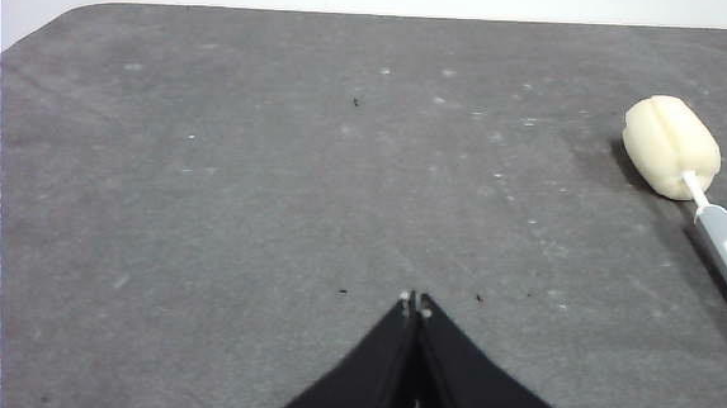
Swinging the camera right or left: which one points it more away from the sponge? left
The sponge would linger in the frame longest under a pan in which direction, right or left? right
